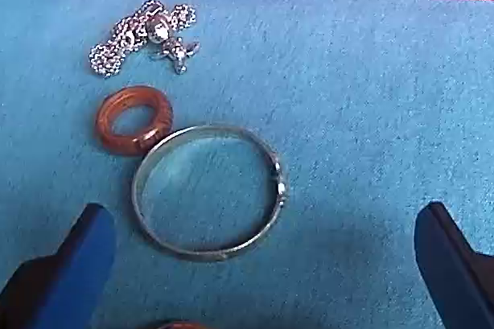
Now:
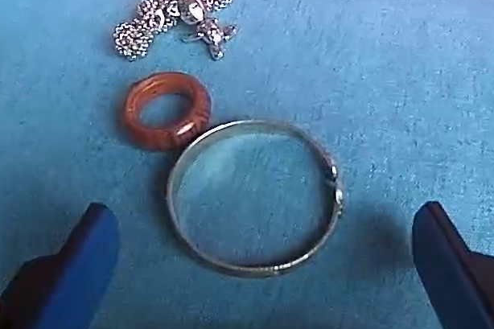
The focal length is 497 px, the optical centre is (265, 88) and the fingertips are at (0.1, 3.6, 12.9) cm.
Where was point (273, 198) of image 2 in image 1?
[225, 193]
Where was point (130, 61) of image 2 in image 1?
[105, 78]
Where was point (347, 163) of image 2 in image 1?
[292, 161]
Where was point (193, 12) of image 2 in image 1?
[158, 32]
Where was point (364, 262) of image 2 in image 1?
[306, 248]
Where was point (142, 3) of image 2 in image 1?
[115, 26]
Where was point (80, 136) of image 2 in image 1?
[60, 147]
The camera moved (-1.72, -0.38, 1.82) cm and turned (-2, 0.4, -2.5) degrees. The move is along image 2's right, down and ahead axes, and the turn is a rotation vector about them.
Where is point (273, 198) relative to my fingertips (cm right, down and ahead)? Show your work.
Same point in image 1: (225, 193)
Lens distortion: small
With the camera's turn undone = (225, 193) rotated by (2, -0.4, 2.5) degrees = (218, 173)
Shift in x = 218 - 273 = -55 px
Pixels from centre = 218 - 265 = -47 px
Depth = (focal length · move right - pixels from centre · move ahead) / shift = (497 · (-1.72) - (-47) · 1.82) / (-55) = (-854.84 - (-85.54)) / (-55) = -769.3 / (-55) = 14.0 cm
Right of the camera = (x - centre x) · depth / focal length = (273 - 265) · 14.0 / 497 = 0.2 cm
Down from the camera = (y - centre y) · depth / focal length = (198 - 88) · 14.0 / 497 = 3.1 cm
From the fingertips = (right, down, depth) - fingertips = (0.2, 3.1, 14.0) - (0.1, 3.6, 12.9) = (0.1, -0.5, 1.1) cm
Between the fingers? maybe
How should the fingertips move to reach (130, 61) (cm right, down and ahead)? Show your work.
Same point in image 1: (105, 78)
Lens distortion: too large to triangulate
Depth by eye ≈ 18.0 cm
Right of the camera = (x - centre x) · depth / focal length = (130 - 265) · 18.0 / 497 = -4.9 cm
Down from the camera = (y - centre y) · depth / focal length = (61 - 88) · 18.0 / 497 = -1.0 cm
From the fingertips = (right, down, depth) - fingertips = (-4.9, -1.0, 18.0) - (0.1, 3.6, 12.9) = (-5.0, -4.6, 5.1) cm
Between the fingers? no
